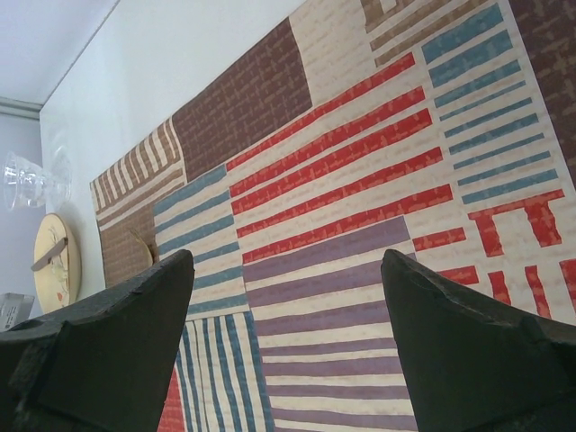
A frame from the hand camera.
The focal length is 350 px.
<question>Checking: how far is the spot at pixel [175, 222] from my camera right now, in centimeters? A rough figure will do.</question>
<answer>41 cm</answer>
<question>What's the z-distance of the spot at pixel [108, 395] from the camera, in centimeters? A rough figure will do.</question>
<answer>8 cm</answer>
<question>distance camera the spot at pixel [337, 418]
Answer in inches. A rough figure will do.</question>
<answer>11 in</answer>
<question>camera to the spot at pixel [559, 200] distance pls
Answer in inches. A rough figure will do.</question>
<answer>7 in</answer>
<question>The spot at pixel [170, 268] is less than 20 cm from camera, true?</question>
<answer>yes</answer>
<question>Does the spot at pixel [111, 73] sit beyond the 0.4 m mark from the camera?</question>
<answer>yes</answer>
